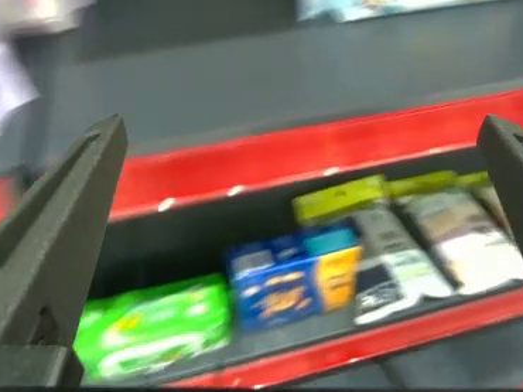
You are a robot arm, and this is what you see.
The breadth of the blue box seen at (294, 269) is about 6.5in.
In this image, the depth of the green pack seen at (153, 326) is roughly 22.2in.
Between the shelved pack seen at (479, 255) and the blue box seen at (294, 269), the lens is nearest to the blue box.
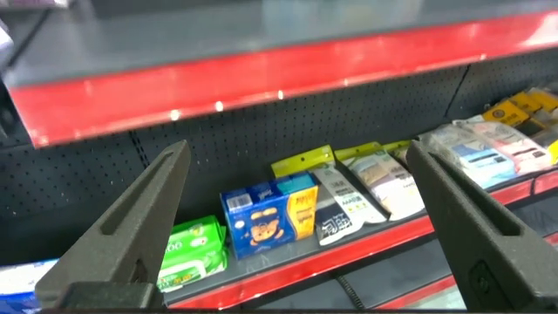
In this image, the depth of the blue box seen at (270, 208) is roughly 18.7in.
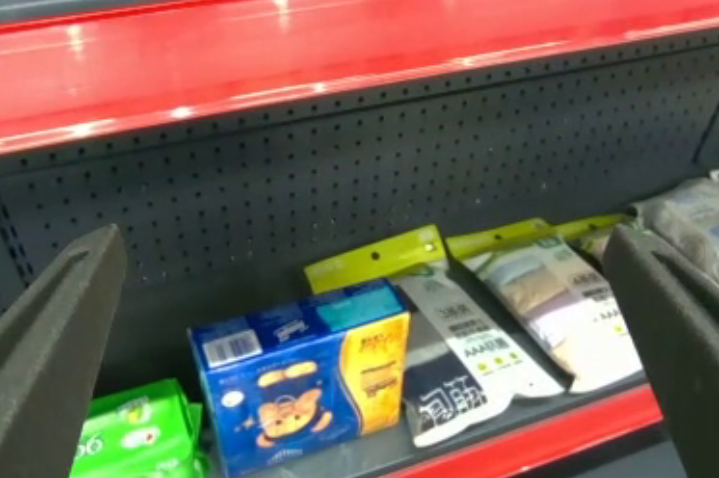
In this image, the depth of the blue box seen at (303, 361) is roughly 18.3in.
